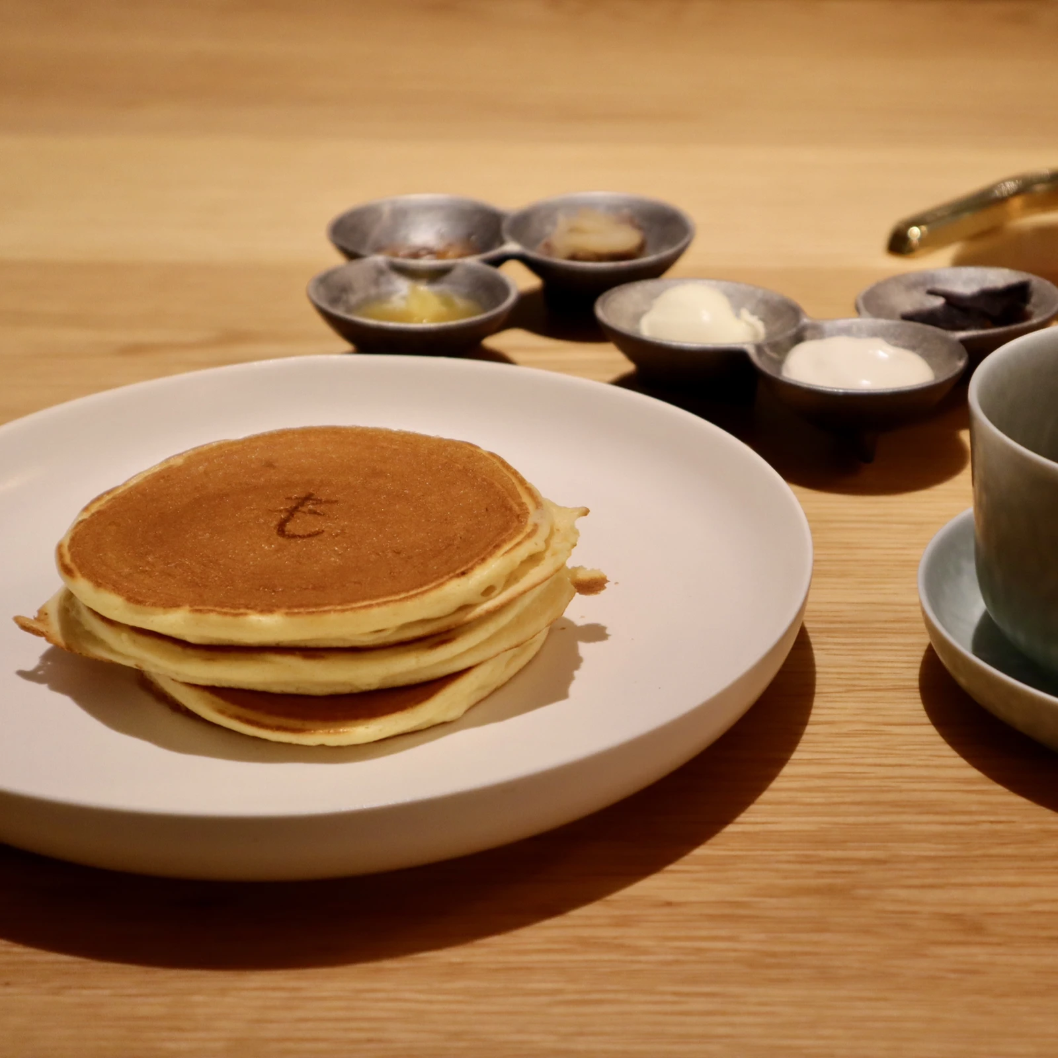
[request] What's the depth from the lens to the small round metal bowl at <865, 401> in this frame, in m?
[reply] 0.615 m
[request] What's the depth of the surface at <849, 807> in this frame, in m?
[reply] 0.475 m
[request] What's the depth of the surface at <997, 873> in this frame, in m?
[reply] 0.457 m
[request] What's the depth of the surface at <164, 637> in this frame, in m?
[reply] 0.484 m
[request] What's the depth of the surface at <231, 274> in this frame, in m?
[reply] 0.811 m
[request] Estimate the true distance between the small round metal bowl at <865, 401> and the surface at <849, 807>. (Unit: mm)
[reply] 187 mm
